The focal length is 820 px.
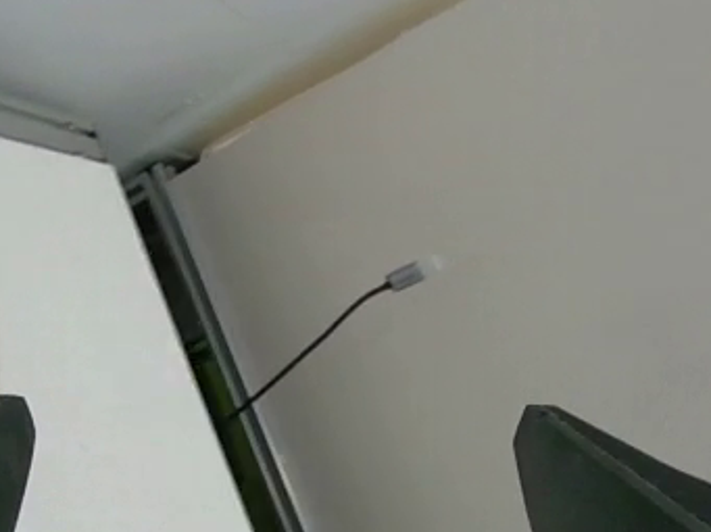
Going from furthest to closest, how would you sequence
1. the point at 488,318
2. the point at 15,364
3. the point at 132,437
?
the point at 488,318 > the point at 132,437 > the point at 15,364

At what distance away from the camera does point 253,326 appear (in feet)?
3.00

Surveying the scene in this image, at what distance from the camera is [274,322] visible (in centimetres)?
90.5

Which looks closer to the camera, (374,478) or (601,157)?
(601,157)

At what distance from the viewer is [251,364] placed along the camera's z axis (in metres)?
0.91

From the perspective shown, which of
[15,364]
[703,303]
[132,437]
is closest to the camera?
[15,364]

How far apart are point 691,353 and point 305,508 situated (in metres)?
0.42

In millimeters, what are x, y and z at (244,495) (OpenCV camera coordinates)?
(-123, 253, 888)

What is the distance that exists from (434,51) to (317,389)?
372 mm

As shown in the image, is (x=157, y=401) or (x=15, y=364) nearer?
(x=15, y=364)

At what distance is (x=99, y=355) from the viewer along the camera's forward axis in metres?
0.59

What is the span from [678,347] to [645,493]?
0.70 m

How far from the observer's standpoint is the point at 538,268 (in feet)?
2.64

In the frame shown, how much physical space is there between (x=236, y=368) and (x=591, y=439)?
811 millimetres

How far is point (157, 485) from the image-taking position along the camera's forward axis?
58.1 cm

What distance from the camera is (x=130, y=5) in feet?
2.15

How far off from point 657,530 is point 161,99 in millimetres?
791

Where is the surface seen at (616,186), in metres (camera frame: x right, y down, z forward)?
(0.238, -0.072, 0.783)

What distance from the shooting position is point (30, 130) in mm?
671

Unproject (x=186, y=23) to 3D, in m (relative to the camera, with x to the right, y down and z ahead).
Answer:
(-0.150, -0.213, 0.720)

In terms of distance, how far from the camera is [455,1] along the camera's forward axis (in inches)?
35.01

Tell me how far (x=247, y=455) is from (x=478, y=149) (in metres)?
0.41

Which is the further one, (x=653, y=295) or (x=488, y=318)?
(x=488, y=318)
